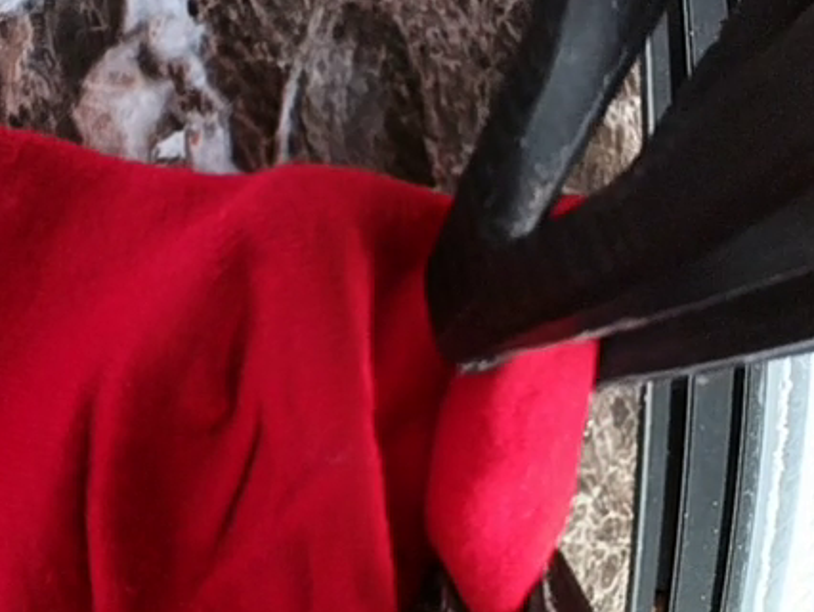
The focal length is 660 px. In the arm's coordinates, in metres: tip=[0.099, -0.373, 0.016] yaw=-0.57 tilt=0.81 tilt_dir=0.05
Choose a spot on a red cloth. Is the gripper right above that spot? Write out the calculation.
Red cloth: pixel (188, 450)
Going straight down, the gripper lands at: (460, 552)
Gap right in the image ≈ -0.043 m
Gap up in the image ≈ 0.027 m
Image right, in the arm's axes = (cos(yaw), sin(yaw)) = (cos(-0.57), sin(-0.57)) = (0.842, -0.540)
Image up, in the arm's axes = (-sin(yaw), cos(yaw)) = (0.540, 0.842)
Move = gap right × image right + gap up × image up = -0.043 × (0.842, -0.540) + 0.027 × (0.540, 0.842) = (-0.022, 0.046) m
Target = tip + move = (0.099, -0.373) + (-0.022, 0.046) = (0.077, -0.327) m
Length of the move = √((-0.022)² + 0.046²) = 0.051 m
Lined up (within 0.02 m)? 0.051 ≥ 0.02, so no
